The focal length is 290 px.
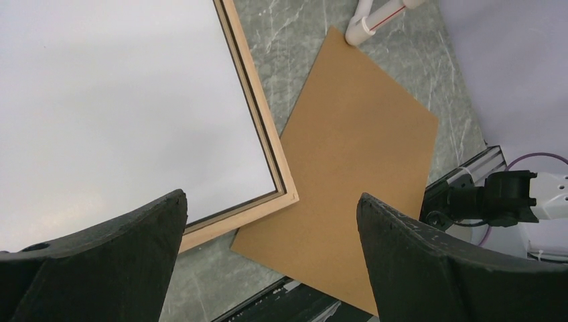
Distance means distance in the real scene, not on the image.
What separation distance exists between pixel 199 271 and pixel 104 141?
6.90 inches

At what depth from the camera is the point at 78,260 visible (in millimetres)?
70

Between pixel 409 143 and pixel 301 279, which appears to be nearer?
pixel 301 279

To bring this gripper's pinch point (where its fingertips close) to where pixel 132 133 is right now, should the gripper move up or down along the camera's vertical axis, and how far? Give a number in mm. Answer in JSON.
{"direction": "up", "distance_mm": 50}

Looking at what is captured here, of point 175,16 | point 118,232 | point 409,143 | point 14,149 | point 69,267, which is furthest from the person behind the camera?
point 409,143

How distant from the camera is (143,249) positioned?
0.334 feet

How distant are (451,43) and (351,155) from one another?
0.478 meters

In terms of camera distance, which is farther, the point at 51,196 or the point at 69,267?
the point at 51,196

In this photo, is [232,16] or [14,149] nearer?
[14,149]

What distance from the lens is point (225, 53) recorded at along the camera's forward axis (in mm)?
388

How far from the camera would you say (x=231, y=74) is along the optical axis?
0.388 metres

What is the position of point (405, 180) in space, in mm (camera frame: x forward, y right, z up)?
(524, 222, -31)

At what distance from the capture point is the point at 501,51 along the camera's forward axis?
67.3 cm

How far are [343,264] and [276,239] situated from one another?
118 mm

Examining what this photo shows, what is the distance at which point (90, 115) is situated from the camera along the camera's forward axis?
0.299 meters

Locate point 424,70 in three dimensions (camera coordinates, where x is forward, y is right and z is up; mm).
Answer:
(630, 311, 203)

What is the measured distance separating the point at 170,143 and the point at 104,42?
0.425 feet

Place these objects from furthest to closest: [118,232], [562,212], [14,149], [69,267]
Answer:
[562,212]
[14,149]
[118,232]
[69,267]

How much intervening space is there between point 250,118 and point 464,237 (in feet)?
1.703

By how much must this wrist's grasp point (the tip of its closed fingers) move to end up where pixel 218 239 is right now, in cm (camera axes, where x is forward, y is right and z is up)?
(19.6, -7.1, -7.4)

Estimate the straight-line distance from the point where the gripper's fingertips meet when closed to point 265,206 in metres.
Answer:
0.210

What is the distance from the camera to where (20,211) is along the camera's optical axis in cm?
25.9

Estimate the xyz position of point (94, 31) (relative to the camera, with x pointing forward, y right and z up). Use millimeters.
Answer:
(311, -206, 143)

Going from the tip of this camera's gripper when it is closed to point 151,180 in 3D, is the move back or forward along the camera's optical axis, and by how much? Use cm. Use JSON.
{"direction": "forward", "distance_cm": 16.8}

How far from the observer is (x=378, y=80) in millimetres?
540

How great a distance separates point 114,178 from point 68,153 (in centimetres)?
4.7

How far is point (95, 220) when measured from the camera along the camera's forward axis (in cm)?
28.6
